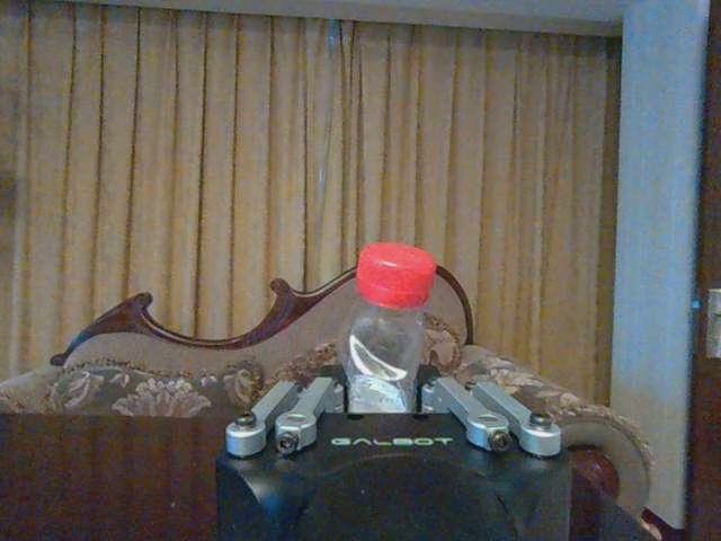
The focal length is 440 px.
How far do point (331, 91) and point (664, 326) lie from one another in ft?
6.182

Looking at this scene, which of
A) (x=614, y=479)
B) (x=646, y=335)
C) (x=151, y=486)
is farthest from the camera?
(x=646, y=335)

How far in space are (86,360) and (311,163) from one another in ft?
4.515

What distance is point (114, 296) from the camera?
2283 mm

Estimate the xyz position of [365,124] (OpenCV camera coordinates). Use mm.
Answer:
(54, -803, 2361)

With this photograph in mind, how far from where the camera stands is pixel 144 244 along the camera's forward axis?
2.284 metres

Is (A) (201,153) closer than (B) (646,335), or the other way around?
(B) (646,335)

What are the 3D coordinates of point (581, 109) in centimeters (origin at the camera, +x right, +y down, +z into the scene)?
(125.9, -91.4, 243.2)

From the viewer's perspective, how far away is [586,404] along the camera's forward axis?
103.4 cm

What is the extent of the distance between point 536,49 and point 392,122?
0.912 metres

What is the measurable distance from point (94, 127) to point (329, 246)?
1364mm

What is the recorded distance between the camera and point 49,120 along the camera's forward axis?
2251mm

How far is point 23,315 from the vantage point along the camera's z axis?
224.5 centimetres

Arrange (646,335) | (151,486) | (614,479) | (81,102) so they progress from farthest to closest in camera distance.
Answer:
(81,102)
(646,335)
(614,479)
(151,486)

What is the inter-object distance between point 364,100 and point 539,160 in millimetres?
1014

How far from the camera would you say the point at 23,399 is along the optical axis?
1422 mm

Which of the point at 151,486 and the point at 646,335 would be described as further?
the point at 646,335

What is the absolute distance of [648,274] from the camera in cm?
180.1

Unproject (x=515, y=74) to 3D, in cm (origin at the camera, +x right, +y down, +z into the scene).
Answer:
(88.2, -110.0, 241.6)

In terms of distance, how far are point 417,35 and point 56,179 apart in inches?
80.78

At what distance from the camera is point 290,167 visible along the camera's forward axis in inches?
90.88

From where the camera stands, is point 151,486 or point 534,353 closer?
point 151,486

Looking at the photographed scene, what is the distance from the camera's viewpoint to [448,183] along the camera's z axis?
240.4cm
